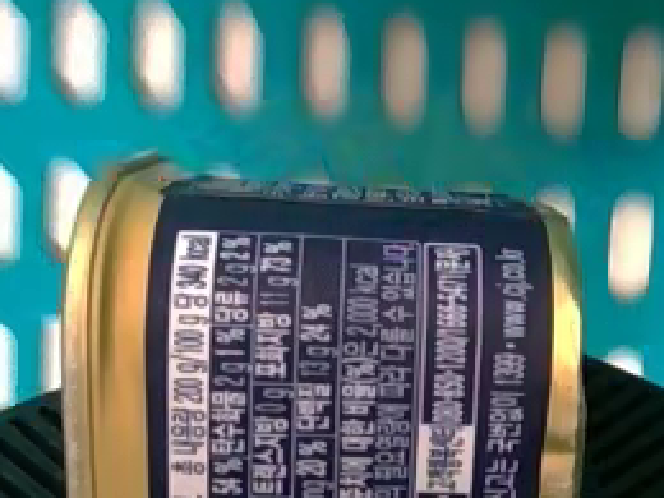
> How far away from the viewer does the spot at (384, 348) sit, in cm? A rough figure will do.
9 centimeters.
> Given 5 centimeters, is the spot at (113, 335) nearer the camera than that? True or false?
False.
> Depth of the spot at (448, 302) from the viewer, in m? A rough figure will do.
0.09 meters.
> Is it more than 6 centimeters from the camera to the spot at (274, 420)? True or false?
True.
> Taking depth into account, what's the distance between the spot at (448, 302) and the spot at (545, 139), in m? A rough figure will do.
0.15 meters.
